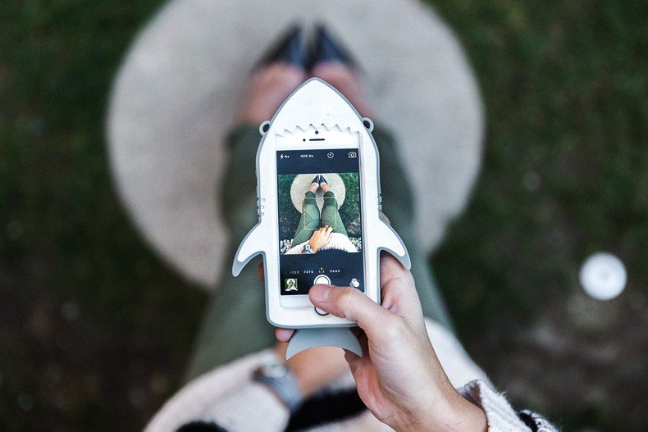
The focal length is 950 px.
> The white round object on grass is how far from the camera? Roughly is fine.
2.4 m.
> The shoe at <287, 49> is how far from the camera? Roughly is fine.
2.2 m.
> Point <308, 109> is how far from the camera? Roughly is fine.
1.5 m.
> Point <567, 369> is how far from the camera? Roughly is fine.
2.3 m.
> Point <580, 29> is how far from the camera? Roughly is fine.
2.4 m.
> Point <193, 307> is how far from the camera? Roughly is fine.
2.3 m.
